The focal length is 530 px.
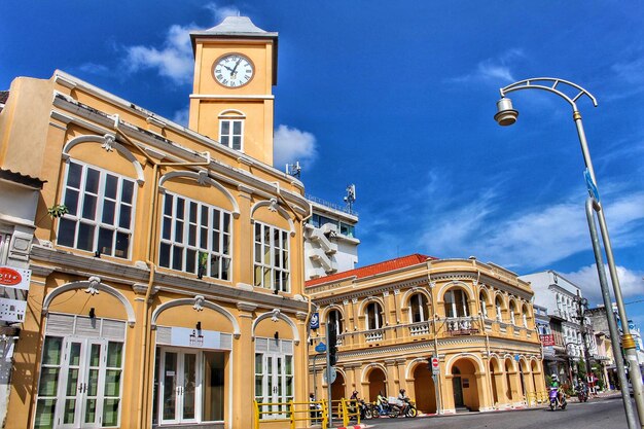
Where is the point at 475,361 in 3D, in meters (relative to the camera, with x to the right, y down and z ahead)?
(8.38, 8.02, 29.14)

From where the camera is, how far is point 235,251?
17.1 meters

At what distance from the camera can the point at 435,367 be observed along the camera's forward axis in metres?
26.2

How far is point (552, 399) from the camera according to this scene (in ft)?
79.2

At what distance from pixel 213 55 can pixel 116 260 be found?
11.7 m

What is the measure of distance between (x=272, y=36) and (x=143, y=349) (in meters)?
14.1

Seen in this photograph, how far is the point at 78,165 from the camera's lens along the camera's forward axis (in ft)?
44.1

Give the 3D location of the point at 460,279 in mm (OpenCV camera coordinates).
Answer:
(7948, 3723, 30719)

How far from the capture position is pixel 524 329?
35.6m

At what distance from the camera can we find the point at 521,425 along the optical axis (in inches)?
669

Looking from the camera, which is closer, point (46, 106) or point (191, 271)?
point (46, 106)

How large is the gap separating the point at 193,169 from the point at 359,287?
779 inches

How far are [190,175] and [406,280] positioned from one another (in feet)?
61.7

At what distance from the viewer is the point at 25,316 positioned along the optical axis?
37.5 ft

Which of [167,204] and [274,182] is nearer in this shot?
[167,204]

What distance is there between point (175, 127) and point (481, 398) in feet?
72.4

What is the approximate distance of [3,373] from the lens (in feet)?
35.4

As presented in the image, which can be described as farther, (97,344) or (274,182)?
(274,182)

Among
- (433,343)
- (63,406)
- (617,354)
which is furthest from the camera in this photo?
(433,343)

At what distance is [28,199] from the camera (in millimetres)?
11992

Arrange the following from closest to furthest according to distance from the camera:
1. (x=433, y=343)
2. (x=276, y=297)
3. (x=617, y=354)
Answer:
1. (x=617, y=354)
2. (x=276, y=297)
3. (x=433, y=343)

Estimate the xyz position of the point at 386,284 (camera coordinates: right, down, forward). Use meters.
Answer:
(3.95, 4.30, 32.84)

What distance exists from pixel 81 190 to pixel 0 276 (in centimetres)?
313
